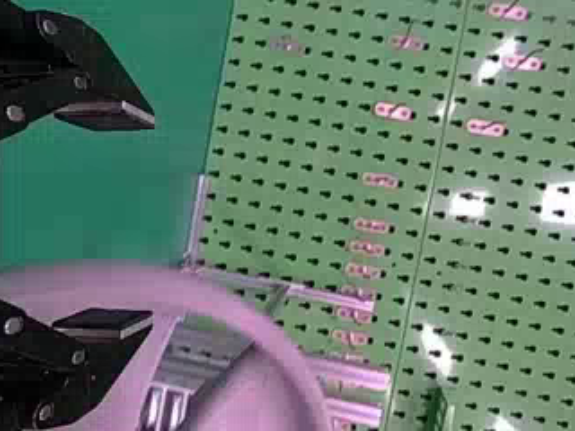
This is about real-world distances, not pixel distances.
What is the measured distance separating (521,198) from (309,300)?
0.507m

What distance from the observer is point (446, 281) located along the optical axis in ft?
2.665

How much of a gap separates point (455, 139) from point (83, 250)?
71.4 centimetres

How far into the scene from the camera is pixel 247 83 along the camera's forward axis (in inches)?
33.84

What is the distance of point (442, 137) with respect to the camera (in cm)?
80.6

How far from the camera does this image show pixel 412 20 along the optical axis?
0.809 meters

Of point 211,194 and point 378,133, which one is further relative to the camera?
point 211,194

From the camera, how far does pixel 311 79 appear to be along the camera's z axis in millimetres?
840

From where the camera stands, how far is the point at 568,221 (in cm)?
77.5

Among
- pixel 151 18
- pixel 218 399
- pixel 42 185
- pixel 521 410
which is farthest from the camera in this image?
pixel 521 410

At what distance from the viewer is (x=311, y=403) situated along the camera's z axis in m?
0.249

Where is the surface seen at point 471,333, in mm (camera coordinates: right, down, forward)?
(400, 256, 807)

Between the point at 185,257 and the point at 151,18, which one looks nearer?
the point at 151,18

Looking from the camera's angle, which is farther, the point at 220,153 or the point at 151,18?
the point at 220,153

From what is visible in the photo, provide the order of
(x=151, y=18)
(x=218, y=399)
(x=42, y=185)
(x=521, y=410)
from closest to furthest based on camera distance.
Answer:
(x=218, y=399) → (x=42, y=185) → (x=151, y=18) → (x=521, y=410)

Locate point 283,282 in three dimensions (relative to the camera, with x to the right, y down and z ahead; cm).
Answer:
(-0.8, 14.6, 84.7)

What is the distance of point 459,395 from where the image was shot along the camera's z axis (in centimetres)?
81.2

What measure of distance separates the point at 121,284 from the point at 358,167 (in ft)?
2.284

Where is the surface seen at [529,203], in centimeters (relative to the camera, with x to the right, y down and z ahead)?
(51.6, -2.5, 78.4)

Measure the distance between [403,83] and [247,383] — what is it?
73.6 centimetres

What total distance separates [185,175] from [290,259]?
283mm

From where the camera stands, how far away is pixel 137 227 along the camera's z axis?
653mm

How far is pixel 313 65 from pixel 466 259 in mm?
534
